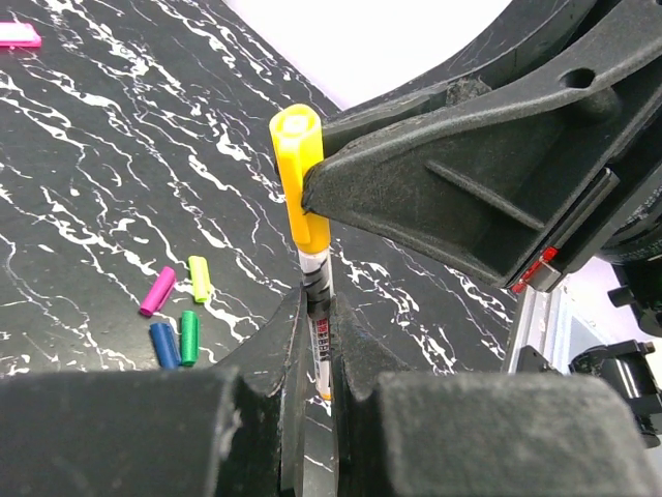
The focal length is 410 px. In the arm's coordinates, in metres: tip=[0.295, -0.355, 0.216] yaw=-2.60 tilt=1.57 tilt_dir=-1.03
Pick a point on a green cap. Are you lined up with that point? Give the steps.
Green cap: pixel (189, 320)
Where the gripper would land if it went straight down: (318, 302)
Gap right in the picture ≈ -0.015 m
Gap up in the picture ≈ 0.081 m, ignoring height (the point only appears below the landing spot because of the viewpoint)
Picture right, in the arm's axes = (cos(yaw), sin(yaw)) = (cos(-2.60), sin(-2.60)) = (-0.857, -0.516)
Picture up, in the arm's axes = (-sin(yaw), cos(yaw)) = (0.516, -0.857)
Move = gap right × picture right + gap up × picture up = -0.015 × (-0.857, -0.516) + 0.081 × (0.516, -0.857) = (0.055, -0.062) m
New position = tip + move = (0.295, -0.355) + (0.055, -0.062) = (0.350, -0.417) m
Length of the move = √(0.055² + (-0.062)²) = 0.083 m
Lined up (within 0.02 m)? 0.083 ≥ 0.02, so no
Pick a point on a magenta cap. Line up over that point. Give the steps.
Magenta cap: pixel (163, 284)
Where the gripper would land if it went straight down: (318, 302)
Gap right in the picture ≈ -0.042 m
Gap up in the picture ≈ 0.106 m
Picture right, in the arm's axes = (cos(yaw), sin(yaw)) = (cos(-2.60), sin(-2.60)) = (-0.857, -0.516)
Picture up, in the arm's axes = (-sin(yaw), cos(yaw)) = (0.516, -0.857)
Move = gap right × picture right + gap up × picture up = -0.042 × (-0.857, -0.516) + 0.106 × (0.516, -0.857) = (0.091, -0.069) m
New position = tip + move = (0.295, -0.355) + (0.091, -0.069) = (0.386, -0.424) m
Length of the move = √(0.091² + (-0.069)²) = 0.114 m
Lined up already (within 0.02 m)? 0.114 ≥ 0.02, so no
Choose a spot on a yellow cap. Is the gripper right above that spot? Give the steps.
Yellow cap: pixel (295, 128)
Where the gripper would land if it went straight down: (318, 302)
Gap right in the picture ≈ -0.039 m
Gap up in the picture ≈ 0.003 m
Picture right, in the arm's axes = (cos(yaw), sin(yaw)) = (cos(-2.60), sin(-2.60)) = (-0.857, -0.516)
Picture up, in the arm's axes = (-sin(yaw), cos(yaw)) = (0.516, -0.857)
Move = gap right × picture right + gap up × picture up = -0.039 × (-0.857, -0.516) + 0.003 × (0.516, -0.857) = (0.035, 0.018) m
New position = tip + move = (0.295, -0.355) + (0.035, 0.018) = (0.330, -0.337) m
Length of the move = √(0.035² + 0.018²) = 0.039 m
Lined up (within 0.02 m)? 0.039 ≥ 0.02, so no
